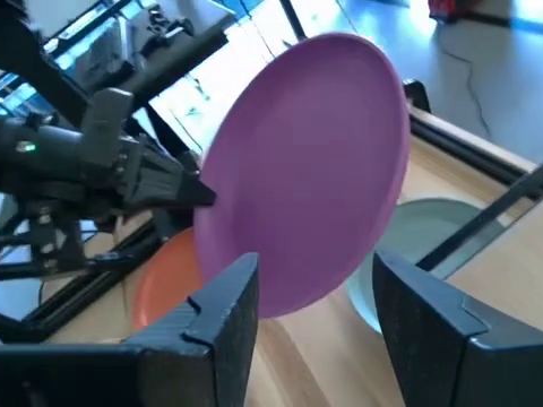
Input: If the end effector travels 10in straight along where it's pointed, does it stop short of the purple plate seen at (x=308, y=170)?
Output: No.
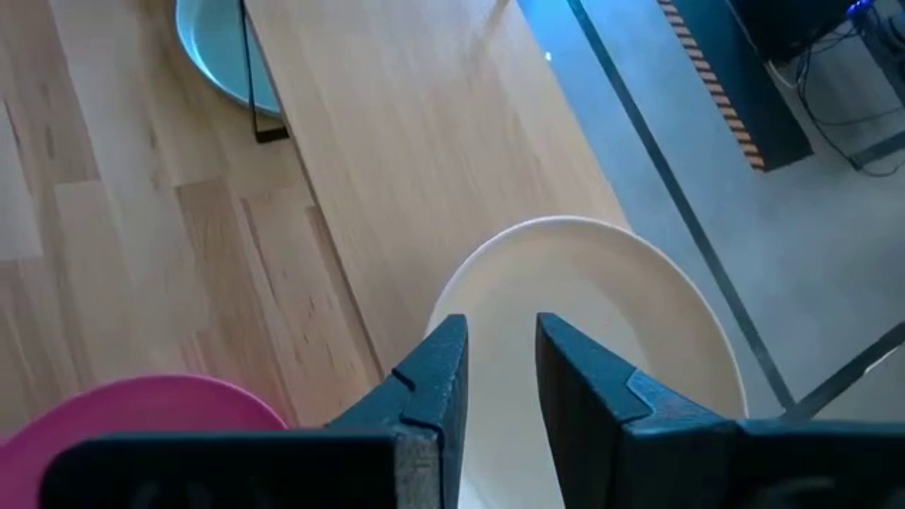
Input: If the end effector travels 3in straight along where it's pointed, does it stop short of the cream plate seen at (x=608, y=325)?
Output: Yes.
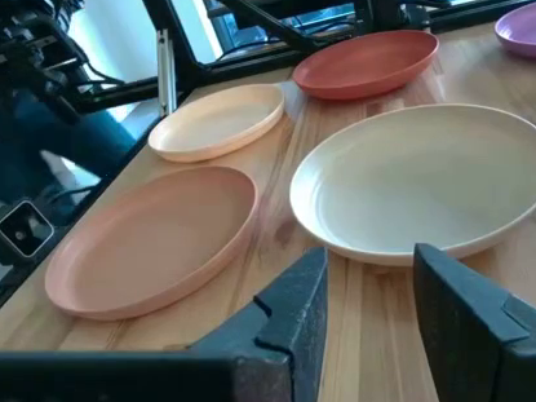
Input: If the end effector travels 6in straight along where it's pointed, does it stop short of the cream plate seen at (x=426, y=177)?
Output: Yes.
